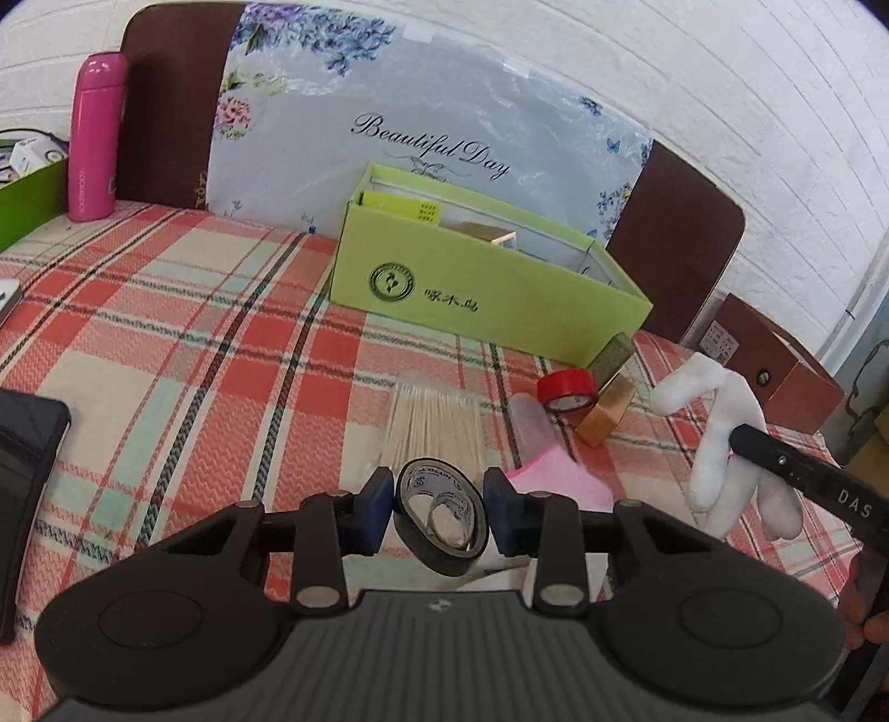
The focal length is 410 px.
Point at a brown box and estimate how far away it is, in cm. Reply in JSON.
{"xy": [782, 392], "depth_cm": 42.5}
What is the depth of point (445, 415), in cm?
26.7
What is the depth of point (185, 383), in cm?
21.6
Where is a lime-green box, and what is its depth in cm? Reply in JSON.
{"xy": [405, 269], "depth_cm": 30.8}
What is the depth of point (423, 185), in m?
0.407
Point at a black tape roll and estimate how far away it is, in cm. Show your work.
Pixel: (430, 477)
Edges: (408, 546), (471, 482)
Span in the image = sqrt((471 - 408)**2 + (546 - 482)**2) = 90 px
Physical span ~ 3.1 cm
Depth = focal length * physical span / span in the image = 410 * 3.1 / 90 = 14.1 cm
